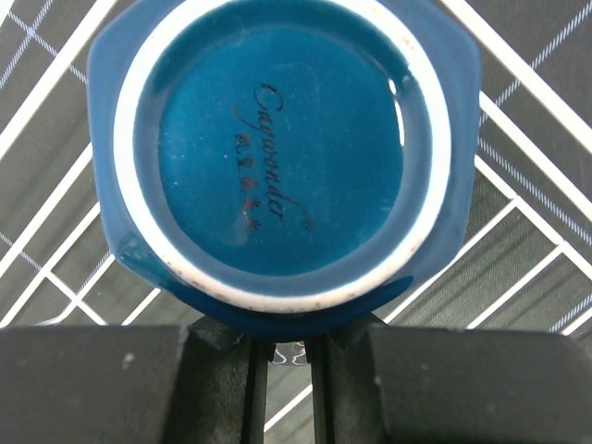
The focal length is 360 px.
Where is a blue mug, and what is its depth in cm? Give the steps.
Position in the image: (284, 145)
Edge pixels: (95, 170), (473, 170)
Size in pixels = 473 - 95 = 378 px
Real size ~ 7.9 cm
Distance = focal length * real size / size in pixels = 360 * 7.9 / 378 = 7.5 cm
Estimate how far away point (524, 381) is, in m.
0.032
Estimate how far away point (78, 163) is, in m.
0.198
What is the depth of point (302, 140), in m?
0.074
